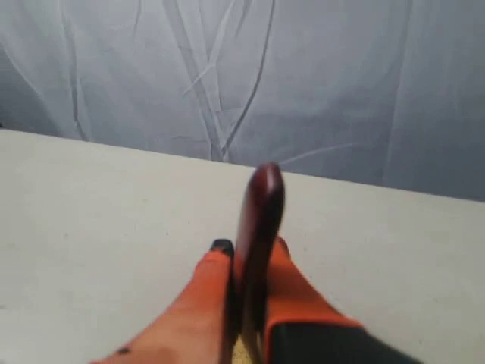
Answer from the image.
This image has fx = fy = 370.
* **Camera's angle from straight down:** 52 degrees
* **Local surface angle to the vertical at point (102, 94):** 1 degree
